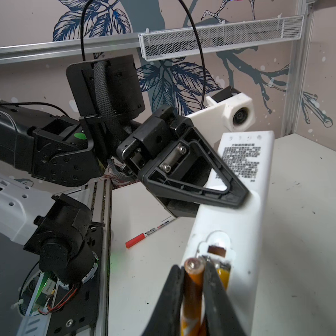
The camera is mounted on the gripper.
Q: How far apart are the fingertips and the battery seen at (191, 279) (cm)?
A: Measured from the fingertips, the battery seen at (191, 279) is 0.7 centimetres away.
